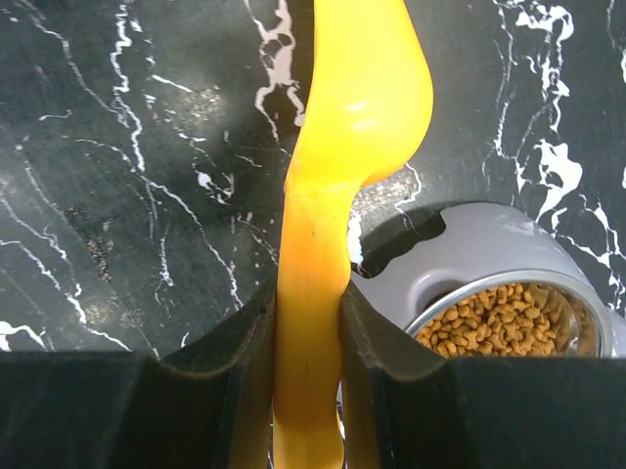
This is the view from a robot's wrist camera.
How far should I advance the hand so its fingertips are level with the yellow scoop?
Along the gripper's pointing direction, the yellow scoop lies ahead of the fingertips by 0.032 m.
Which side of the fingers is the yellow scoop on, and how far over?
The side-to-side move that centers the gripper on the yellow scoop is 0.020 m right.
